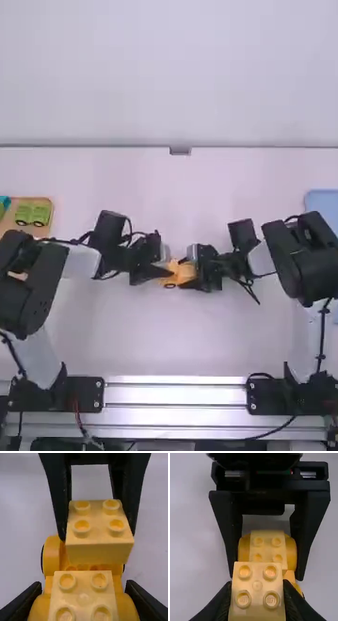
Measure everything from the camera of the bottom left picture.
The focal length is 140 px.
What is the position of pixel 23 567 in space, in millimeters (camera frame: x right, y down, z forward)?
(-55, 28, 124)

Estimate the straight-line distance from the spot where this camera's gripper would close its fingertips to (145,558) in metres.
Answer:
0.067

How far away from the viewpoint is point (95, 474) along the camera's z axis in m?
0.243

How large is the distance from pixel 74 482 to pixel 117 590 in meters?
0.194

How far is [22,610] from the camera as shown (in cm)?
6.0

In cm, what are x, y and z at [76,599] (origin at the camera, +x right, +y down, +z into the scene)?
(-0.3, 3.0, 6.5)

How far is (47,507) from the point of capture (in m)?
0.183

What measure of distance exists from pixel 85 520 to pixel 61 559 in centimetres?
3.7

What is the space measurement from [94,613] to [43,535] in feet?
0.351

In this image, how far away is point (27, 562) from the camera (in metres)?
0.128

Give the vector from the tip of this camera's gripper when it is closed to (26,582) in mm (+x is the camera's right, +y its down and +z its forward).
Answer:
(-49, 2, 20)

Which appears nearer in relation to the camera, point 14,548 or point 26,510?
point 14,548

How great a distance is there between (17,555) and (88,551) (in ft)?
0.309

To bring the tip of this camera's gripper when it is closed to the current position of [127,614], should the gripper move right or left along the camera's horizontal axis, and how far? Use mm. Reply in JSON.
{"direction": "right", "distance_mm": 20}

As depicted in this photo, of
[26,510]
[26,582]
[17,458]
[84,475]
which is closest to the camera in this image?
[26,582]

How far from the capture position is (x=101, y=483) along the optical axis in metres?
0.222

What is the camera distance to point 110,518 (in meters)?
0.074

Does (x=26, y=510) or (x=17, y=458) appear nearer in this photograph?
(x=26, y=510)

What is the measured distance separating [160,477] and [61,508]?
0.230 meters

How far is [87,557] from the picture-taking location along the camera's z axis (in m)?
0.073

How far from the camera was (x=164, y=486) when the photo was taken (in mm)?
213

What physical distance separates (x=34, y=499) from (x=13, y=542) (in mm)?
80

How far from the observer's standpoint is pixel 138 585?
0.079m

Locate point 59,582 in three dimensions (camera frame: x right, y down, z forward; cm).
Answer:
(-1.2, 2.3, 6.9)

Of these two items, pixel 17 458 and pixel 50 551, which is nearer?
pixel 50 551

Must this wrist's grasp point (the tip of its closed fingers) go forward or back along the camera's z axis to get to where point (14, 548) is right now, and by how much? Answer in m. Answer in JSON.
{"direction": "forward", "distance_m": 0.045}

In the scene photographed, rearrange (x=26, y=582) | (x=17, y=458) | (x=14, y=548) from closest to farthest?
(x=26, y=582), (x=14, y=548), (x=17, y=458)
